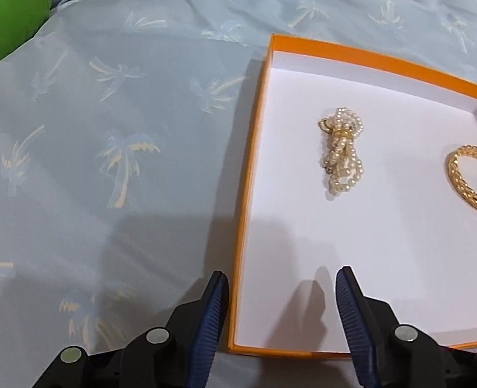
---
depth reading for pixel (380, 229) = 151 mm
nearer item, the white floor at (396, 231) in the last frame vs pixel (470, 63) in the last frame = the white floor at (396, 231) in the last frame
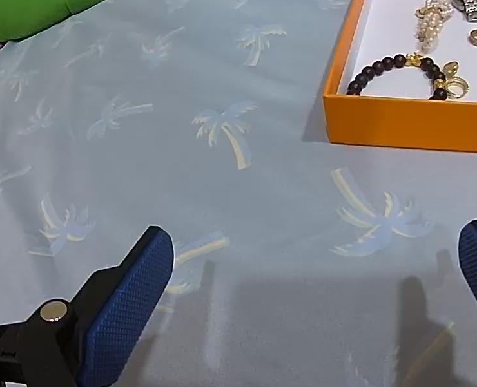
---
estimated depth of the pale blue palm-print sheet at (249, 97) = 237 mm
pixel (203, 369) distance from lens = 141 mm
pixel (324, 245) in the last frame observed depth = 162 mm
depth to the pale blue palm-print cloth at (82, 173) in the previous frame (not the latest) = 165 mm
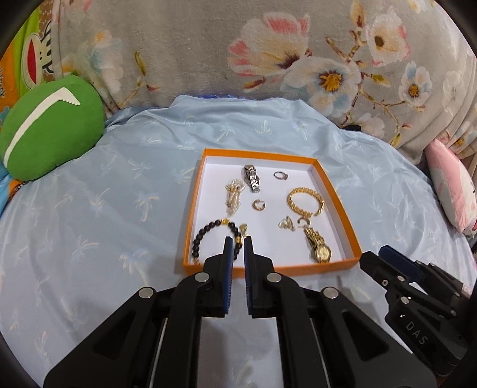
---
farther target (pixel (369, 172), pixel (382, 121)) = pixel (382, 121)
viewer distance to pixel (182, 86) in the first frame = 207 mm
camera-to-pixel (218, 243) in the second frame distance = 177 mm
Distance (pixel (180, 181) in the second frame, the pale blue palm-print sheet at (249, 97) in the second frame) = 71 mm
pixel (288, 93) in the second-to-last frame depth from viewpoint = 231 mm
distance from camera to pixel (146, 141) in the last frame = 342 mm
